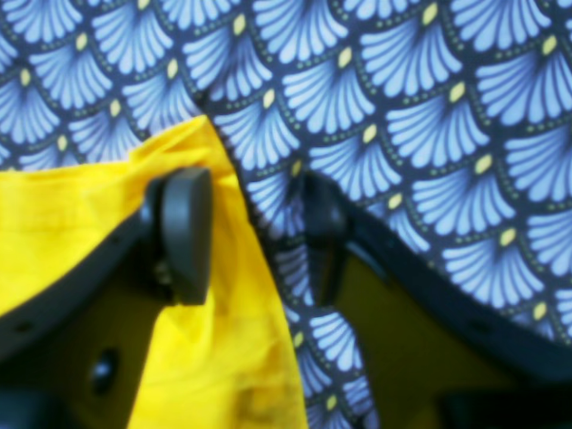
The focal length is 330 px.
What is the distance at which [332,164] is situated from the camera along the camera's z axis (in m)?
0.112

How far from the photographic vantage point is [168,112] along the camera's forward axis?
0.365ft

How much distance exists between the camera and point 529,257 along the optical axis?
11.4cm

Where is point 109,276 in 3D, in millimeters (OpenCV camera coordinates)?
(-38, 13, 67)

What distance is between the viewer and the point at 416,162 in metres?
0.111

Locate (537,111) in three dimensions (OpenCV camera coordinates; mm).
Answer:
(77, -32, 107)

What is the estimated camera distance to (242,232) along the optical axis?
4.41 inches

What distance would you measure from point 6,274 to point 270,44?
0.418 feet

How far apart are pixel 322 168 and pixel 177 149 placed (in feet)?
0.165

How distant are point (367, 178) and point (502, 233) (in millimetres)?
47

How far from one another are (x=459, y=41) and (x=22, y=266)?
0.170 m

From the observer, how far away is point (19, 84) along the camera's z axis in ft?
0.369

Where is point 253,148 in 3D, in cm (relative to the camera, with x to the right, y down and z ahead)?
(-1.2, -2.3, 11.2)

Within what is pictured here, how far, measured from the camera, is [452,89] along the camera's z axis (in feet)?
0.352

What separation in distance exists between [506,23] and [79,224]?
156 millimetres

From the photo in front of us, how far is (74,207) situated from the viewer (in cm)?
11.6

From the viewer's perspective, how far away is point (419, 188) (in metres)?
0.112

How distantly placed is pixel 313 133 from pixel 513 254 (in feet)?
0.254
